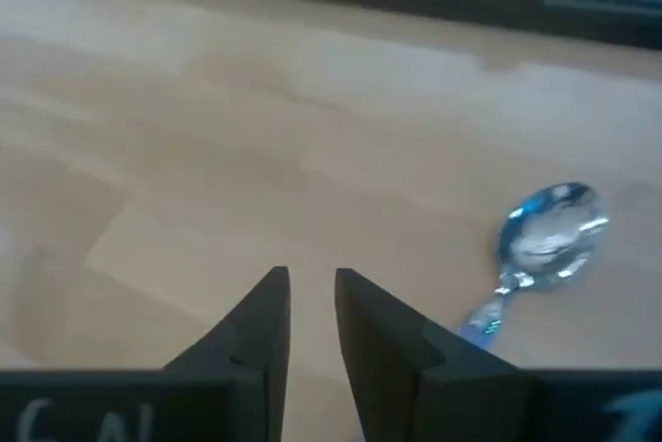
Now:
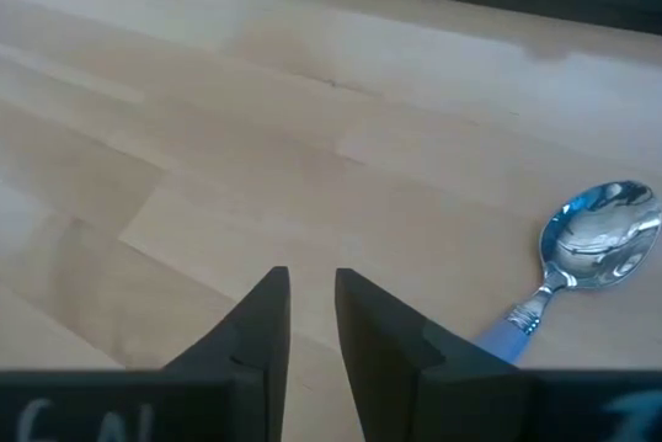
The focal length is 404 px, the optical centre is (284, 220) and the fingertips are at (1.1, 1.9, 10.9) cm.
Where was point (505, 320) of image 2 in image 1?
[466, 323]
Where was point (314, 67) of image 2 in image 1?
[276, 84]
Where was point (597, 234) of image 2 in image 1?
[547, 236]
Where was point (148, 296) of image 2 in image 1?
[115, 321]
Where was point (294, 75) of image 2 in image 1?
[257, 93]
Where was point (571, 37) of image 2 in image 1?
[521, 48]
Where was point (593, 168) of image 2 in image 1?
[541, 172]
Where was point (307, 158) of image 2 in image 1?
[270, 173]
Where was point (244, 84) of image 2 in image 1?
[207, 103]
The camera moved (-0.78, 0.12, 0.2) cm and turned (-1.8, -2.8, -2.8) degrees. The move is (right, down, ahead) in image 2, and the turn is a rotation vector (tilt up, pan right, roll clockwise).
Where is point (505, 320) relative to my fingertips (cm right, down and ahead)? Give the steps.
Match in image 1: (466, 323)
Lens distortion: small
Corrected for the turn = (466, 323) rotated by (1.8, 2.8, 2.8) degrees = (484, 321)
Shift in x = 484 - 505 = -21 px
Pixels from centre = 484 - 284 = 200 px
Depth = (focal length × move right - pixels from centre × move ahead) / shift = (404 × (-0.78) - 200 × 0.2) / (-21) = (-315.12 - 40) / (-21) = -355.12 / (-21) = 16.9 cm
Right of the camera = (x - centre x) × depth / focal length = (505 - 284) × 16.9 / 404 = 9.2 cm
Down from the camera = (y - centre y) × depth / focal length = (320 - 220) × 16.9 / 404 = 4.2 cm
From the fingertips = (right, down, depth) - fingertips = (9.2, 4.2, 16.9) - (1.1, 1.9, 10.9) = (8.1, 2.3, 6.0) cm
Would the fingertips close on that exact spot? no
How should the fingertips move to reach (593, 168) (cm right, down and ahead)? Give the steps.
Match in image 1: (541, 172)
Lens distortion: small
Corrected for the turn = (541, 172) rotated by (1.8, 2.8, 2.8) degrees = (573, 171)
Shift in x = 573 - 593 = -20 px
Pixels from centre = 573 - 284 = 289 px
Depth = (focal length × move right - pixels from centre × move ahead) / shift = (404 × (-0.78) - 289 × 0.2) / (-20) = (-315.12 - 57.8) / (-20) = -372.92 / (-20) = 18.6 cm
Right of the camera ≈ 14.5 cm
Down from the camera ≈ -2.4 cm
From the fingertips = (right, down, depth) - fingertips = (14.5, -2.4, 18.6) - (1.1, 1.9, 10.9) = (13.4, -4.3, 7.7) cm
Would the fingertips close on that exact spot? no
